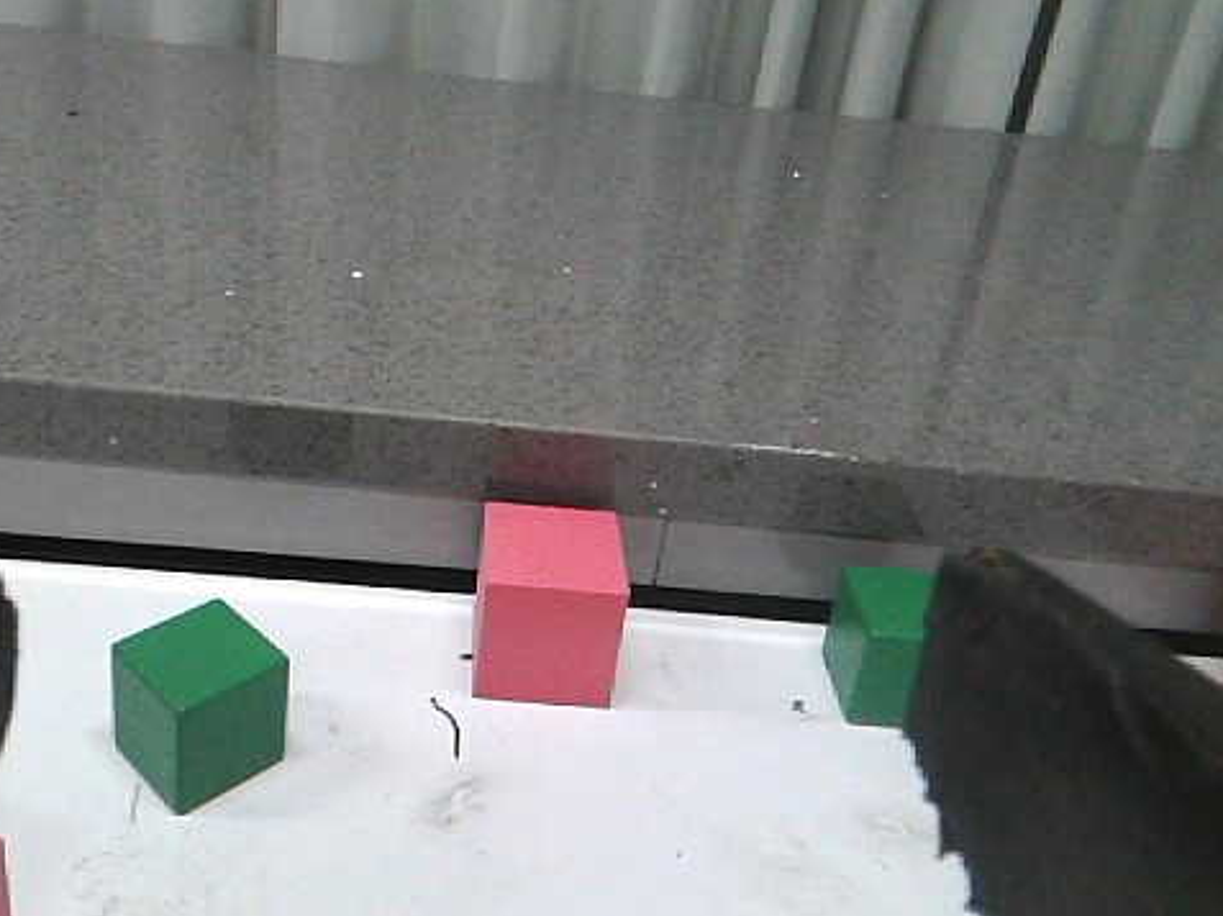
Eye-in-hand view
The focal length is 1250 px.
[request] Which way does the green cube seen at (198, 683) slide in the picture if it's pulled away from the red cube seen at (552, 588), right or left?
[reply] left
[request] If the green cube seen at (198, 683) and the red cube seen at (552, 588) were both pushed rightward across the camera's view, which of the green cube seen at (198, 683) or the red cube seen at (552, 588) would be in the lead?
[reply] the red cube
